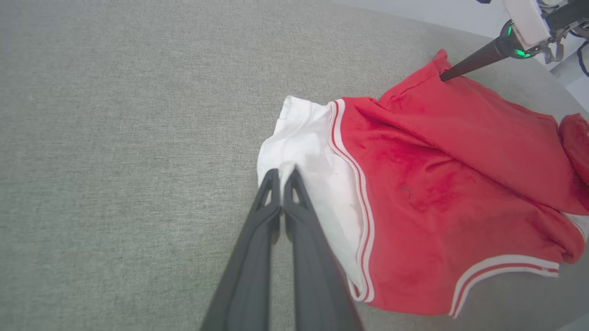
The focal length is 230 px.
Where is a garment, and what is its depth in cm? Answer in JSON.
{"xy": [448, 191], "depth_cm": 22.4}
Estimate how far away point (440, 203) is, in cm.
21.5
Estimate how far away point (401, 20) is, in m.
0.385
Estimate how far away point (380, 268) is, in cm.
17.3
